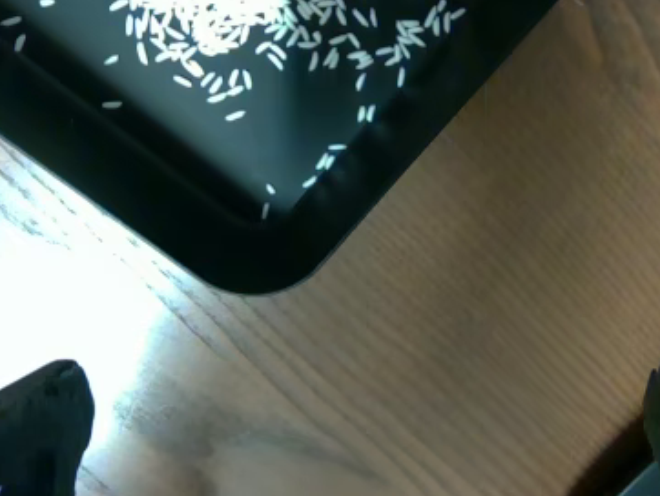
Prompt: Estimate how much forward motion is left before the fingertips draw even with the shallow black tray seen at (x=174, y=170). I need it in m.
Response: 0.113

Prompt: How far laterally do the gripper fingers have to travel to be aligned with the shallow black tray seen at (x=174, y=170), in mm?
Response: 67 left

